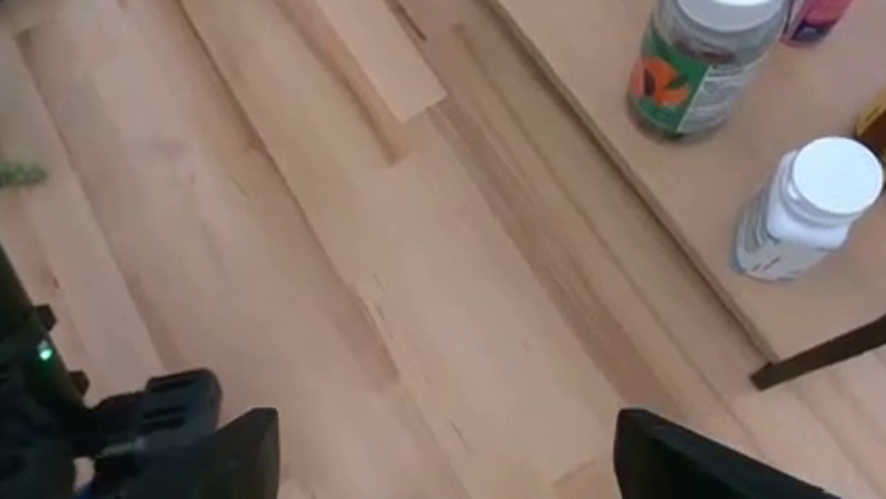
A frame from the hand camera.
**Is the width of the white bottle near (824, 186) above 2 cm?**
Yes.

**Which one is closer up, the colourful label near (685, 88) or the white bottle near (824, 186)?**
The white bottle.

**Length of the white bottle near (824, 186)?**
Approx. 9 cm.

